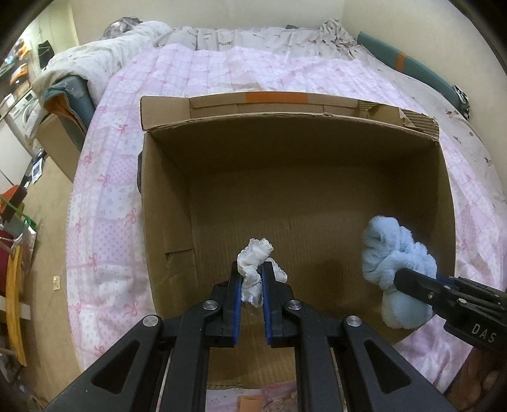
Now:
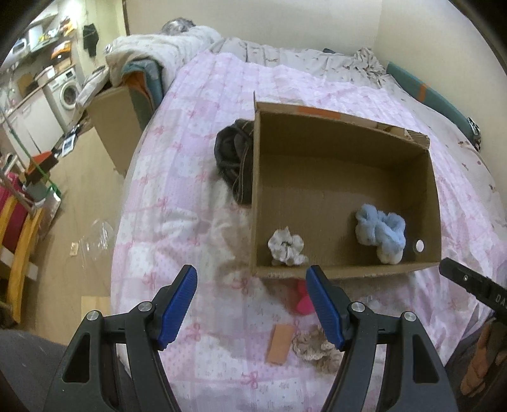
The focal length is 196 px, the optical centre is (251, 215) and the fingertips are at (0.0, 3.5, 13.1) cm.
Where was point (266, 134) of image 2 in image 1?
[180, 153]
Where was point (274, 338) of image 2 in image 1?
[242, 408]
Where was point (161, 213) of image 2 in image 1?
[94, 274]
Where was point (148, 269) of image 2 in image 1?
[96, 341]
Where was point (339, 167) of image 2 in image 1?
[308, 177]
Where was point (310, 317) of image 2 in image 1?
[283, 386]
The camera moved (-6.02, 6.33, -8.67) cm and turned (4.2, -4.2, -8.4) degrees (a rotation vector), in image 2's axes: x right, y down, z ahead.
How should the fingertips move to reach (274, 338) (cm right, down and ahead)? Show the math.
Match in image 1: (242, 408)
Lens distortion: too large to triangulate
Estimated depth: about 20.3 cm
Right of the camera: about 2.8 cm
Down from the camera: about 15.0 cm
Offset = (right, down, depth) - fingertips = (2.8, 15.0, 20.3) - (0.0, 3.5, 13.1) = (2.8, 11.5, 7.2) cm
Between the fingers? no
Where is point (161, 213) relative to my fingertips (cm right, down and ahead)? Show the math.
Match in image 1: (94, 274)
Lens distortion: too large to triangulate
Estimated depth: about 28.3 cm
Right of the camera: about -14.1 cm
Down from the camera: about -0.3 cm
Offset = (right, down, depth) - fingertips = (-14.1, -0.3, 28.3) - (0.0, 3.5, 13.1) = (-14.1, -3.8, 15.2) cm
Between the fingers? no
